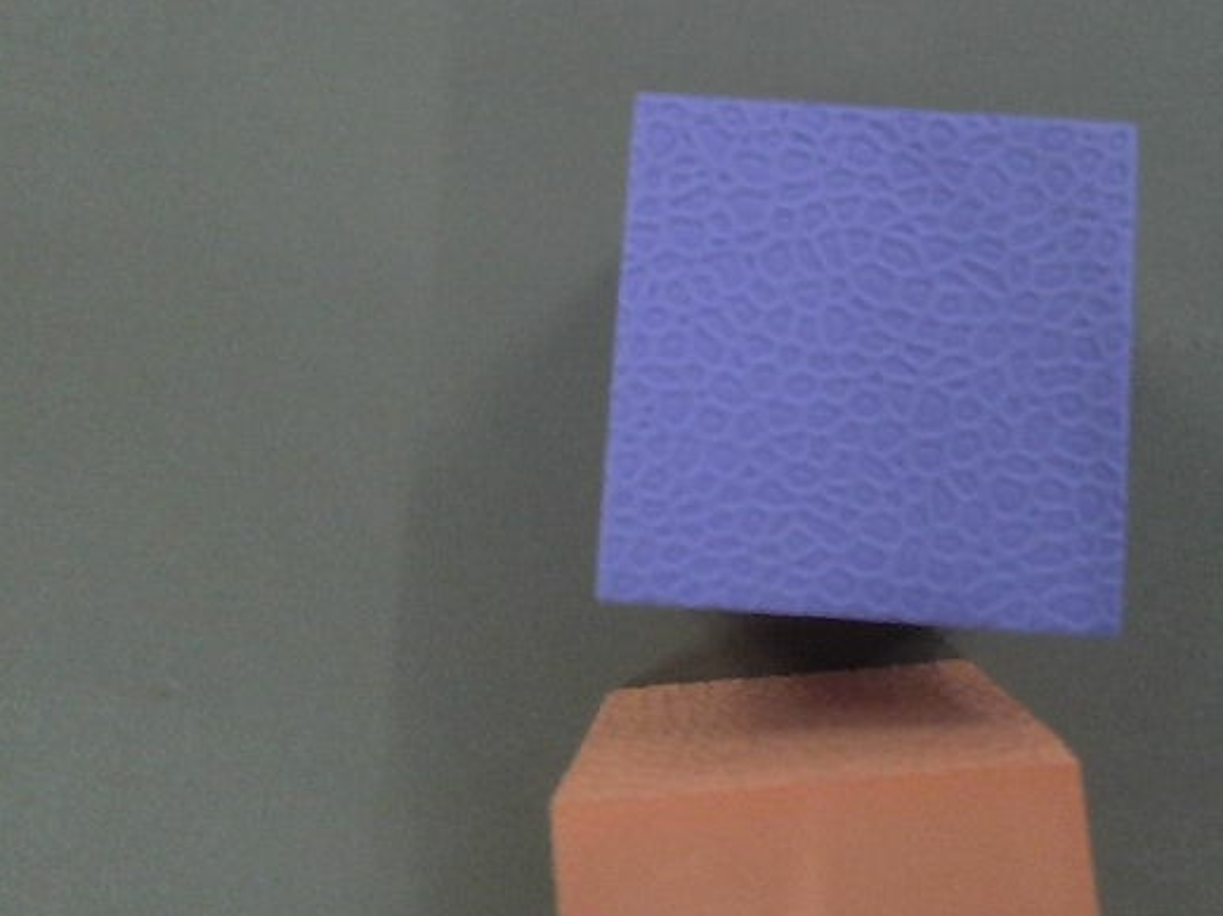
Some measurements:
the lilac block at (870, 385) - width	2.3 inches
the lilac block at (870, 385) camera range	5.0 inches
